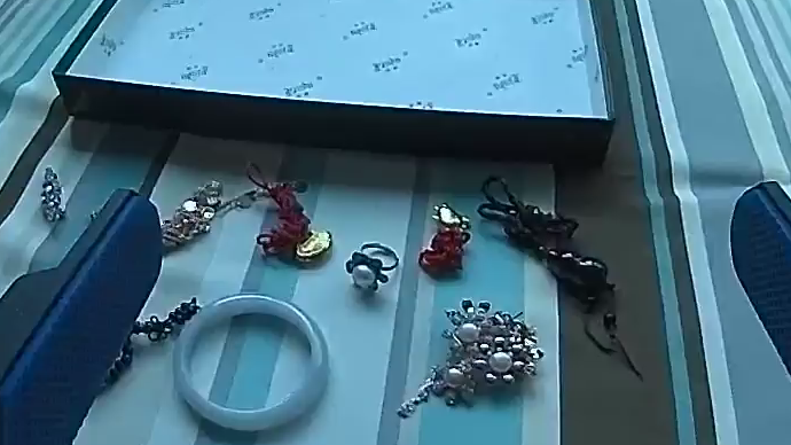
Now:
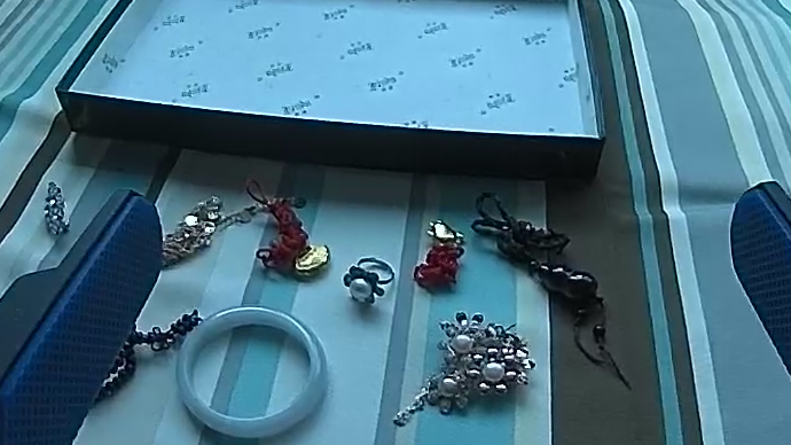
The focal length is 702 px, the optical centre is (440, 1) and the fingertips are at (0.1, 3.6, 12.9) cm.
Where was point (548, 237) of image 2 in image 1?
[556, 222]
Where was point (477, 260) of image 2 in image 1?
[483, 246]
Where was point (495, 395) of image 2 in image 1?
[502, 385]
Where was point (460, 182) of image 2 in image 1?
[466, 165]
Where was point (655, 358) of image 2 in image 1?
[666, 347]
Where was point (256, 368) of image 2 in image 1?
[255, 358]
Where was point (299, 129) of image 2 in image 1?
[301, 111]
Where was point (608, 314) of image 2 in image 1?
[618, 302]
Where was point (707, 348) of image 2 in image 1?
[720, 336]
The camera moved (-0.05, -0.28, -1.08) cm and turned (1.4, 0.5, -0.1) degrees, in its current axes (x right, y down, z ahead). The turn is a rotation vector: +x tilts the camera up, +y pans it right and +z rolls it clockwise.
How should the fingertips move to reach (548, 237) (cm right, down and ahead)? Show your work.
Match in image 1: (556, 222)
Lens distortion: small
Corrected for the turn = (556, 222) rotated by (-1.4, -0.5, 0.1) degrees = (550, 241)
Parallax in y = 241 - 237 = 4 px, too small to triangulate
Depth ≈ 34.5 cm
Right of the camera ≈ 5.6 cm
Down from the camera ≈ 12.2 cm
From the fingertips = (right, down, depth) - fingertips = (5.6, 12.2, 34.5) - (0.1, 3.6, 12.9) = (5.5, 8.6, 21.6) cm
Is that point where the fingertips would close? no
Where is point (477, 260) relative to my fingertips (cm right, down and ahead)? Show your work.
Match in image 1: (483, 246)
Lens distortion: small
Corrected for the turn = (483, 246) rotated by (-1.4, -0.5, 0.1) degrees = (477, 265)
Parallax in y = 265 - 260 = 5 px, too small to triangulate
Depth ≈ 34.3 cm
Right of the camera ≈ 1.9 cm
Down from the camera ≈ 13.3 cm
From the fingertips = (right, down, depth) - fingertips = (1.9, 13.3, 34.3) - (0.1, 3.6, 12.9) = (1.8, 9.7, 21.4) cm
Is that point where the fingertips would close? no
